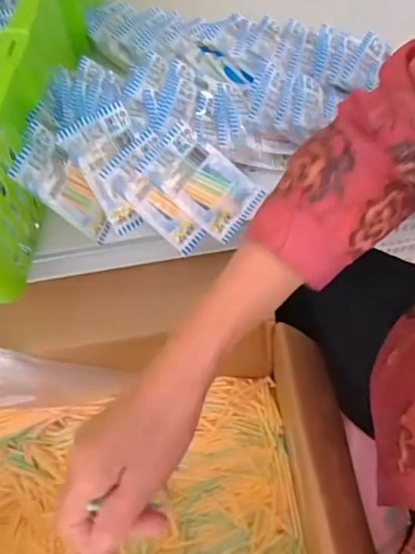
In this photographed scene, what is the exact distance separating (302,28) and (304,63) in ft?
0.201

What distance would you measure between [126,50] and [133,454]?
42.8 centimetres

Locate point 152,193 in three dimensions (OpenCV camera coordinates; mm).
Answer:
(-49, -74, 446)

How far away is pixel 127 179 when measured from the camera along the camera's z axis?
445mm

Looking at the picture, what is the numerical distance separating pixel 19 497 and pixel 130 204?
15.75 inches

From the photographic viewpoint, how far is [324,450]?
0.476 m

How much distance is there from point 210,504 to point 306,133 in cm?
45.6

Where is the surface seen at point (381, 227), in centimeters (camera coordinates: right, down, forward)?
(12.4, -3.6, 35.4)

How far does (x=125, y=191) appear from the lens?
44.7 centimetres

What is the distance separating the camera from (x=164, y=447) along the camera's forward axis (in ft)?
1.009

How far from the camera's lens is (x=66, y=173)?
1.415 feet

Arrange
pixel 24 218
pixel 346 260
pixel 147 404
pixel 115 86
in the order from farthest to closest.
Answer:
pixel 115 86 > pixel 24 218 > pixel 346 260 > pixel 147 404

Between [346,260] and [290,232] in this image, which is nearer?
[290,232]

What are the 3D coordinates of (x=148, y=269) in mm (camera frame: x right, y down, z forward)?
(-59, -9, 511)

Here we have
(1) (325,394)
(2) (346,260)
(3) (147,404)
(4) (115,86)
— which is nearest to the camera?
(3) (147,404)

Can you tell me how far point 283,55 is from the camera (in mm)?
513

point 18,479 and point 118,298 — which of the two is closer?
point 118,298

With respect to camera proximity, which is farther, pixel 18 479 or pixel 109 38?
pixel 18 479

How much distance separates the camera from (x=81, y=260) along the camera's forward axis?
20.08 inches

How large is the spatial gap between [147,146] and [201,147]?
49 millimetres

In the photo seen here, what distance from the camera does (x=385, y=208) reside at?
13.56 inches

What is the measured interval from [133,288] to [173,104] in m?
0.184

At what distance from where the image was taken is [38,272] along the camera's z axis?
1.677ft
